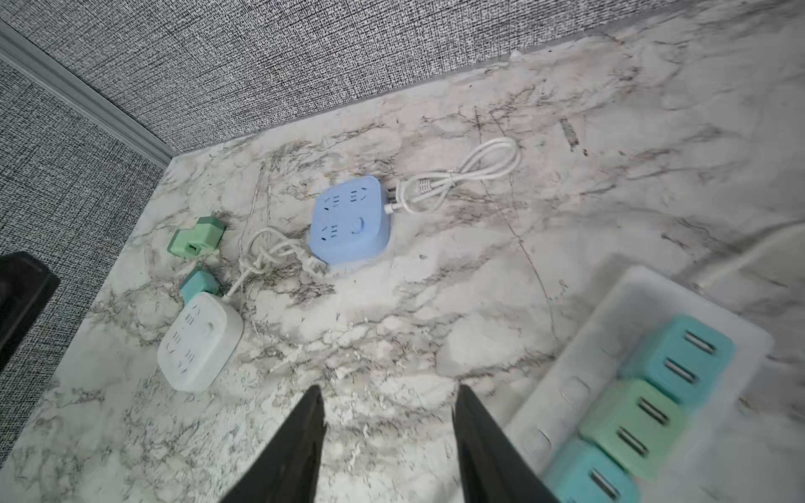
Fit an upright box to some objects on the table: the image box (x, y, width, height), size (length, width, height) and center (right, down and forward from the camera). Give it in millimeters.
- blue power strip: [308, 176, 82, 88], [101, 100, 33], [-62, -34, 358] mm

